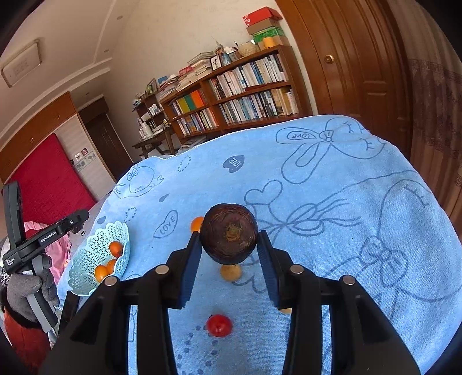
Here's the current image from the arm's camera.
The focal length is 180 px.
[INFO] shallower of the tomato at column 116, row 247 and the blue cloth: the blue cloth
[INFO] nearer of the red fruit at column 219, row 324 and the dark brown round fruit at column 228, row 234: the dark brown round fruit
[INFO] the dark brown round fruit at column 228, row 234 breadth: 3.8 centimeters
